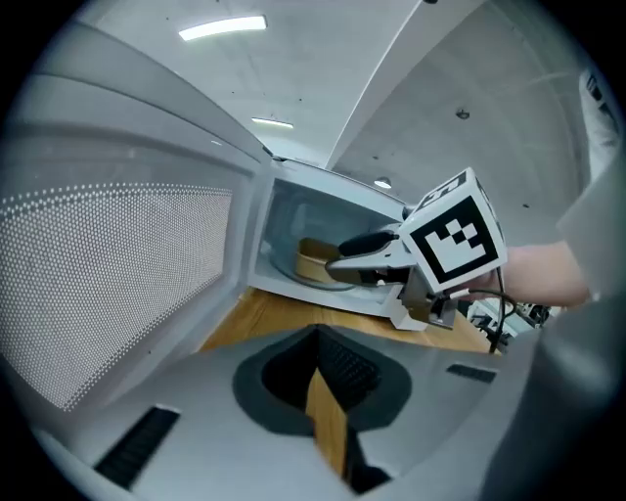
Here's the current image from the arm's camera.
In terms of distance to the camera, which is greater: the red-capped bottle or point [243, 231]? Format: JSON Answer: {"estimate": null}
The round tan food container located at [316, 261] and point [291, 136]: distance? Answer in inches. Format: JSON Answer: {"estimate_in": 201.0}
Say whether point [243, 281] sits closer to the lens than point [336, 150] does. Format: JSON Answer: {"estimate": true}
